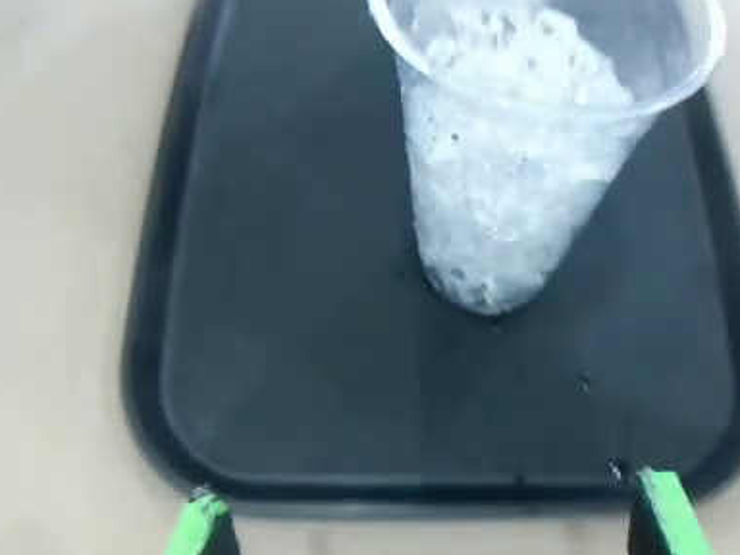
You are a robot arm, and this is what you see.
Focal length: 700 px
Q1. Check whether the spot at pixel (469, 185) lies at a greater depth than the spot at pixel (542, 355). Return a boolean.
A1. False

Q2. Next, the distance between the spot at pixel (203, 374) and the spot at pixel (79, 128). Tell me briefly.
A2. From the spot at pixel (203, 374) to the spot at pixel (79, 128) it is 157 millimeters.

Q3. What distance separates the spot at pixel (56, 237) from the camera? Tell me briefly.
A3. Along the camera's viewing axis, the spot at pixel (56, 237) is 314 millimeters out.

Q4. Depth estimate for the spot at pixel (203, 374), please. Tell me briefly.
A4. In camera coordinates, the spot at pixel (203, 374) has a depth of 279 millimeters.

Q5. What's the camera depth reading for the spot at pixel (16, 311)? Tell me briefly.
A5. The spot at pixel (16, 311) is at a depth of 299 millimeters.

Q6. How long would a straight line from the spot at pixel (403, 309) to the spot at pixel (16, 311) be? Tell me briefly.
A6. The spot at pixel (403, 309) and the spot at pixel (16, 311) are 180 millimeters apart.

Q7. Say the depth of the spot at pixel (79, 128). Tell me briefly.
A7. The spot at pixel (79, 128) lies at roughly 340 millimeters from the camera.

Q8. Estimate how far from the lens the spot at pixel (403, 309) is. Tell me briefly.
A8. Measured from the camera, the spot at pixel (403, 309) is 287 millimeters away.

